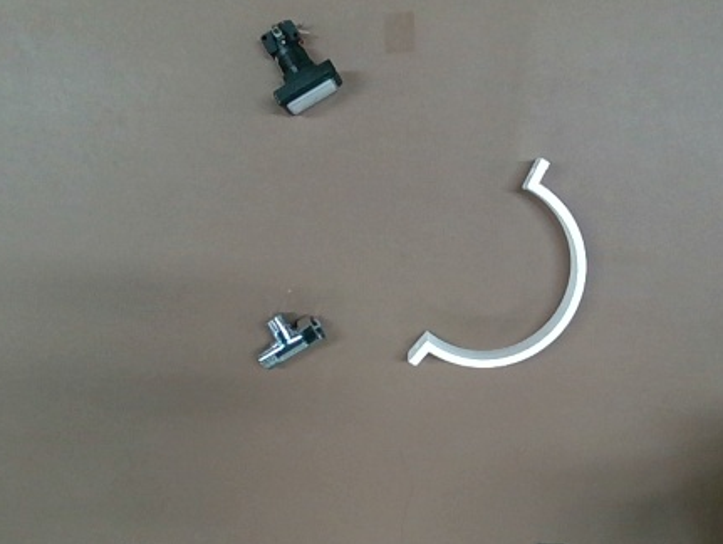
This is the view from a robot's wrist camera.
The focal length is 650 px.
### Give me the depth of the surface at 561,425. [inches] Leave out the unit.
21.7

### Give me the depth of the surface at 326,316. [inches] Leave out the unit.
21.7

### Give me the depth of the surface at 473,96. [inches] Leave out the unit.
20.4

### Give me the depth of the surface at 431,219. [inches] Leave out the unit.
21.0

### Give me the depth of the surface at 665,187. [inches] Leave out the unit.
20.4

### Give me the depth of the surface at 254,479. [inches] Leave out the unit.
22.6

